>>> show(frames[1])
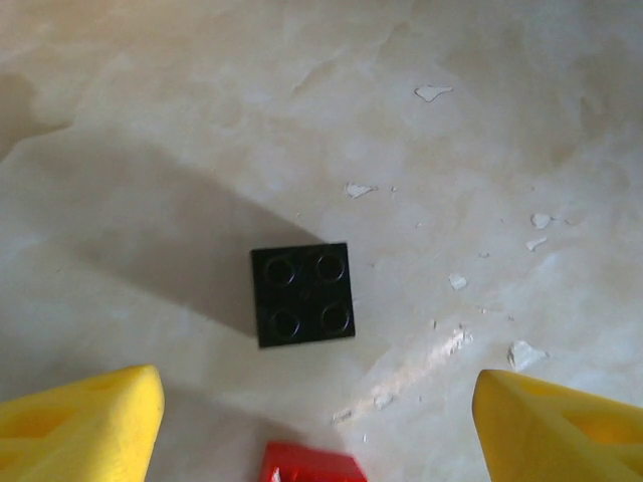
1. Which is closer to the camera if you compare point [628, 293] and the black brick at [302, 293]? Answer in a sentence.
Comparing point [628, 293] with the black brick at [302, 293], the nearer to the camera is the black brick at [302, 293].
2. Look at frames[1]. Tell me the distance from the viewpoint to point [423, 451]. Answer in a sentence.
The camera depth at point [423, 451] is 0.151 m.
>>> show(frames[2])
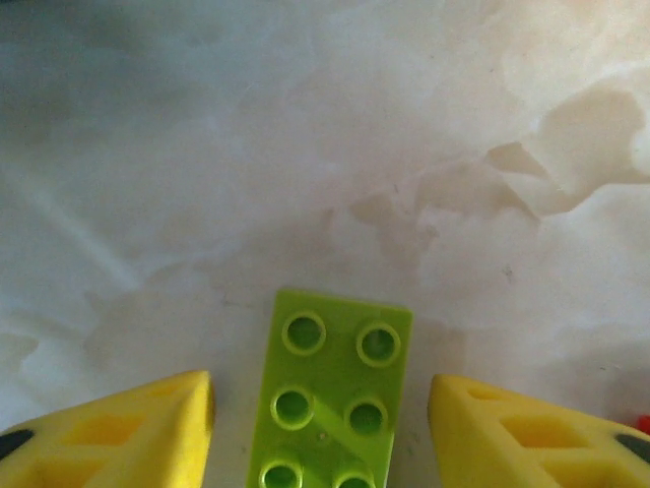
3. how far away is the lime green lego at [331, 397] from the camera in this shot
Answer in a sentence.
The lime green lego at [331, 397] has a depth from the camera of 0.087 m.
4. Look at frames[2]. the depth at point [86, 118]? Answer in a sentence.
Point [86, 118] lies at roughly 0.099 m from the camera.
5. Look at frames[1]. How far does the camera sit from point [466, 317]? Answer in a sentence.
The camera depth at point [466, 317] is 0.158 m.
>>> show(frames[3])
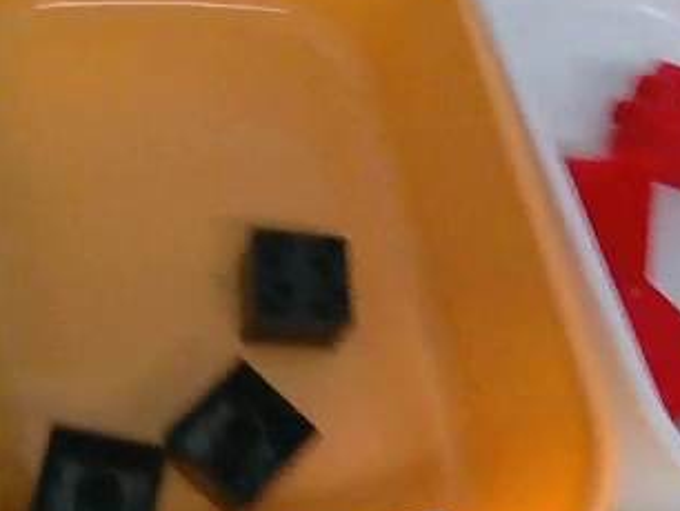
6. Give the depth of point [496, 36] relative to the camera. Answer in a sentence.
The camera sees point [496, 36] at a depth of 0.275 m.
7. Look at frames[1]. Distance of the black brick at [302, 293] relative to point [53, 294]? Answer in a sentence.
The distance from point [53, 294] to the black brick at [302, 293] is 0.084 m.
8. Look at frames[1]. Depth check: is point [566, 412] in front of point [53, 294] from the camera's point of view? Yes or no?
Yes.
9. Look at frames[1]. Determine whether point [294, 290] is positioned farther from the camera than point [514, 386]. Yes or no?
Yes.
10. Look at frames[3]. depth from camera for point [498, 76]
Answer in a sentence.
The distance from the camera to point [498, 76] is 0.268 m.
